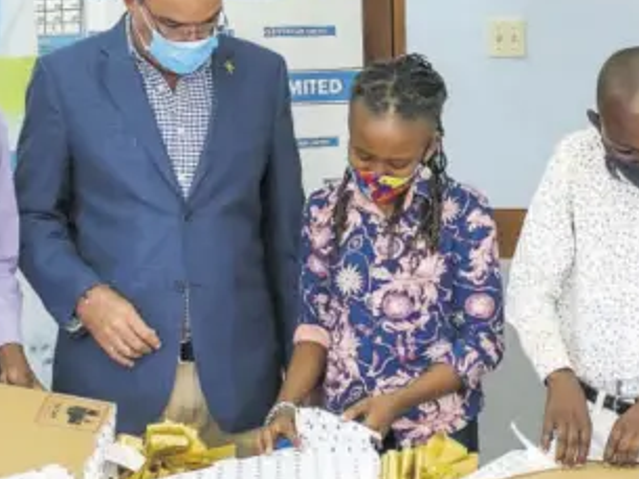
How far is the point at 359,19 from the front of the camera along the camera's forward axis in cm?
474

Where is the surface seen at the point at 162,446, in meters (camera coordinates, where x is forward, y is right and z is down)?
(2.50, -0.23, 0.31)

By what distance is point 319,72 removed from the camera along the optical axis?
15.3 ft

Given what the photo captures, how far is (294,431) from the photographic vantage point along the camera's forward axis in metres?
2.62

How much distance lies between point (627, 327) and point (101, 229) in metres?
0.90

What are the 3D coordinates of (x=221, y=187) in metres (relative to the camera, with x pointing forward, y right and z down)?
(2.93, -0.17, -0.09)

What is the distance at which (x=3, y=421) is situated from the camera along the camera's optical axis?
238 centimetres

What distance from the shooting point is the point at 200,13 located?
280 centimetres

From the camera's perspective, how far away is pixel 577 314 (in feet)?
9.04

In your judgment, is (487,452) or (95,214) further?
(487,452)

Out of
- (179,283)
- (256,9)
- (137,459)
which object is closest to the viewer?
(137,459)

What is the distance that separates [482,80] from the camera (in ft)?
15.8

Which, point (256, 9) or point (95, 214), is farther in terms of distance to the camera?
point (256, 9)

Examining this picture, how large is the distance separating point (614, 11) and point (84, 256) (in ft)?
7.39

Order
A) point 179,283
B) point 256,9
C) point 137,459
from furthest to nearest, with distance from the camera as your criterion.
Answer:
point 256,9 > point 179,283 > point 137,459

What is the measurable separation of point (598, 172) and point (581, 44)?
2.07 m

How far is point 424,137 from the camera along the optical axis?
268 cm

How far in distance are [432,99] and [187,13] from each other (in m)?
0.43

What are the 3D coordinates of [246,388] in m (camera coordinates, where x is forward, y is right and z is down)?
(2.96, -0.13, 0.26)

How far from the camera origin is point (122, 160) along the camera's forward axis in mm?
2908

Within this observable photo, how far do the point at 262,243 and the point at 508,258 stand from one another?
186 cm

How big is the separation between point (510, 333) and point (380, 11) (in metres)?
0.98
